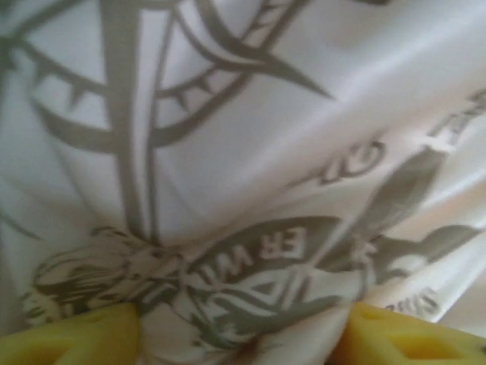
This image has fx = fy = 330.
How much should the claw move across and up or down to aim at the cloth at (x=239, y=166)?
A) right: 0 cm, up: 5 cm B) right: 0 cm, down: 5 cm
A)
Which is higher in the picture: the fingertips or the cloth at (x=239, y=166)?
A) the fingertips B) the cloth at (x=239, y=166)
B)
